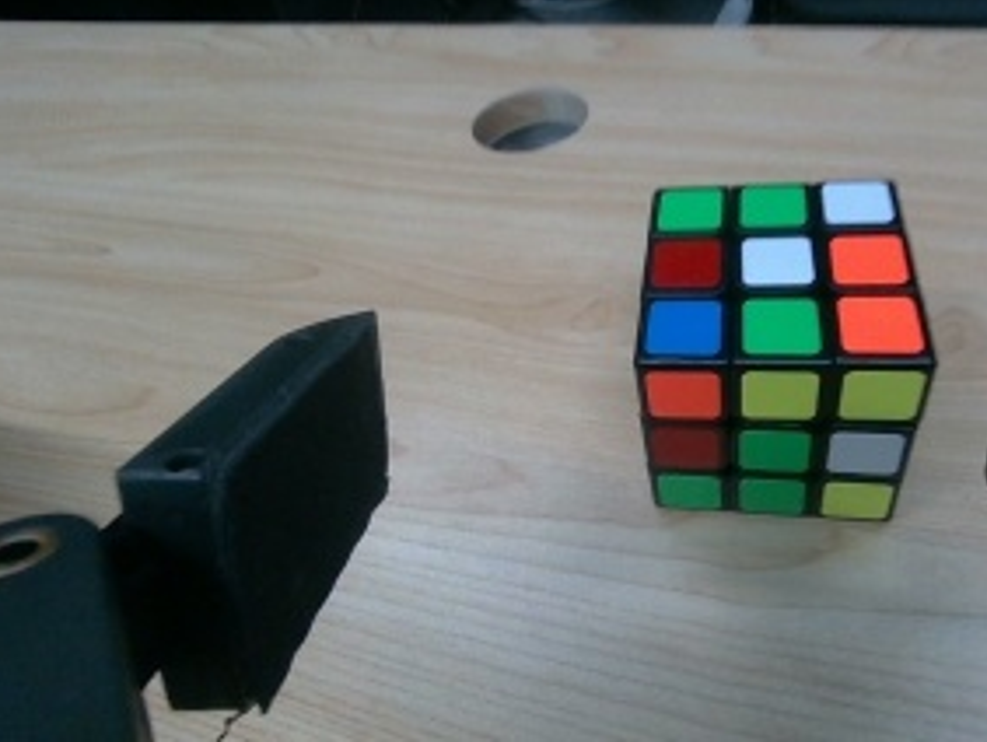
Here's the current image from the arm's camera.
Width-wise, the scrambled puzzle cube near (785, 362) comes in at 5 cm.
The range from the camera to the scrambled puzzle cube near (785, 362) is 14 cm.
